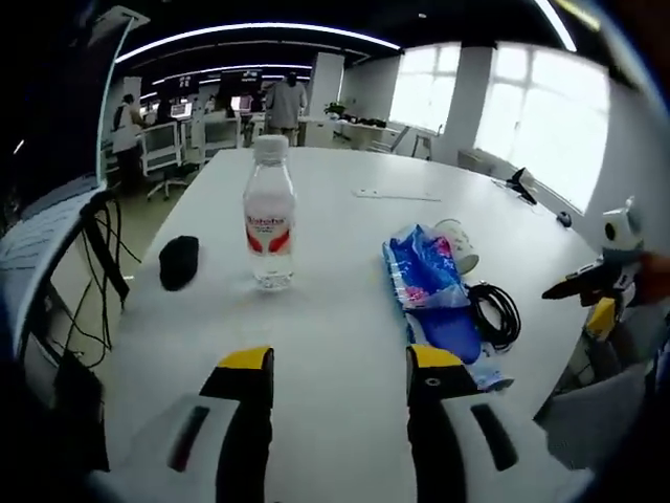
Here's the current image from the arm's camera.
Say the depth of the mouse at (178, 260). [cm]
The mouse at (178, 260) sits about 24.5 cm away.

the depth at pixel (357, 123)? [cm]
Approximately 326.9 cm.

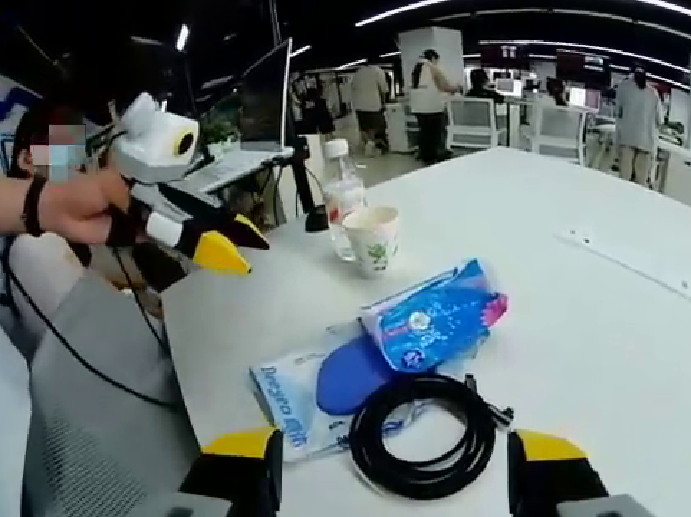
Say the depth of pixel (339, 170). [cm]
Pixel (339, 170) sits about 39.9 cm away.

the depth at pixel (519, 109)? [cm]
Approximately 272.1 cm.

